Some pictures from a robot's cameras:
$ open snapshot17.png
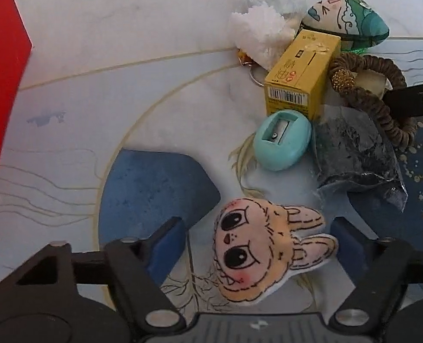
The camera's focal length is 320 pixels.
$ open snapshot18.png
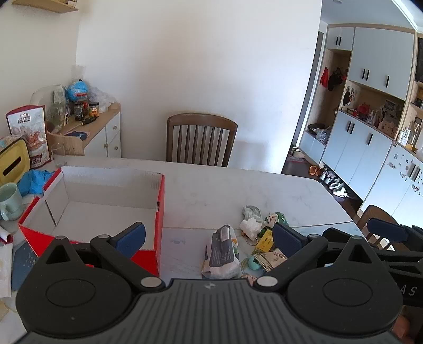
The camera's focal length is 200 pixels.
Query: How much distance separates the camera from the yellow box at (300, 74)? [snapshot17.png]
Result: 7 inches
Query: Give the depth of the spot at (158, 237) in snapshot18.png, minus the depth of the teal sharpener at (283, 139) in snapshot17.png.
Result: 6 inches
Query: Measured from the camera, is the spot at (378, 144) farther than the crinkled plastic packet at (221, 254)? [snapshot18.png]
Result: Yes
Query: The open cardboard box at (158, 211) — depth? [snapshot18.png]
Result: 14 inches
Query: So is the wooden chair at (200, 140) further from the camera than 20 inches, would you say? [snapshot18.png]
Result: Yes
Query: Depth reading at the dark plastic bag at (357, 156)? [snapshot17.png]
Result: 7 inches
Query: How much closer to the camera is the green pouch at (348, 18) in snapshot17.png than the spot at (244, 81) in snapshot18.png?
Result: 39 inches
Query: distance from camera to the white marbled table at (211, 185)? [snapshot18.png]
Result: 25 inches
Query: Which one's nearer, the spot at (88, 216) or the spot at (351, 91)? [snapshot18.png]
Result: The spot at (88, 216)
